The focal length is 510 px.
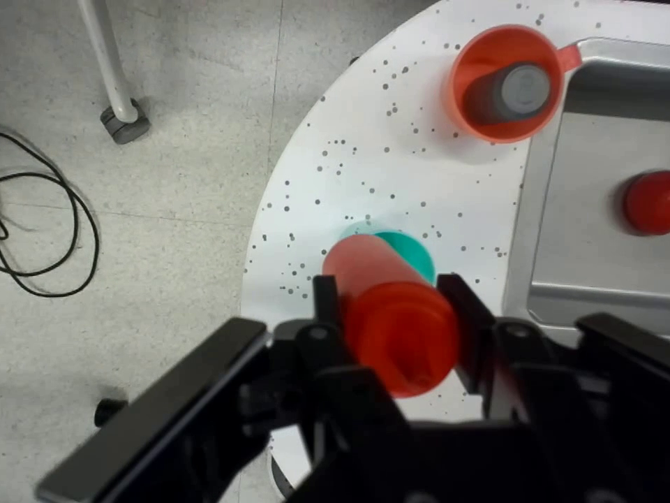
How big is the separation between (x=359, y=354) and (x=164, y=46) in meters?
0.809

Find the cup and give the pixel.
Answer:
(412, 252)

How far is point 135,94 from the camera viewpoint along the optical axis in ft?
2.708

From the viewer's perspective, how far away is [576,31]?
0.979ft

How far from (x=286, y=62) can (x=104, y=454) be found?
0.820 metres

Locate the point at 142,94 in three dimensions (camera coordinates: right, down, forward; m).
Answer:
(-0.317, -0.258, 0.826)

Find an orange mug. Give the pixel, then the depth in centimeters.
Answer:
(507, 84), 24.7 centimeters

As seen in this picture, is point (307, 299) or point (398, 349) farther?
point (307, 299)

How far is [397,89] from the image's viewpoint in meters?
0.301

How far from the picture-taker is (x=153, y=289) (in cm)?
90.1

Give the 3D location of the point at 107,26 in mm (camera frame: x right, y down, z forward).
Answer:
(-312, -308, 686)

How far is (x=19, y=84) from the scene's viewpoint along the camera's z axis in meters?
0.811

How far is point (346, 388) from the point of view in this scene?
9.7 centimetres

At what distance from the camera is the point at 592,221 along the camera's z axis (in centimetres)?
39.1

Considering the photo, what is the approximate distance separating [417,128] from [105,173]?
70.2 cm

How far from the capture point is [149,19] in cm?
80.4

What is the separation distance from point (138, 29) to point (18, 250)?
0.432 m

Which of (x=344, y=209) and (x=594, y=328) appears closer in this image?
(x=594, y=328)

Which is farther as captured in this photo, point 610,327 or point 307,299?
point 307,299
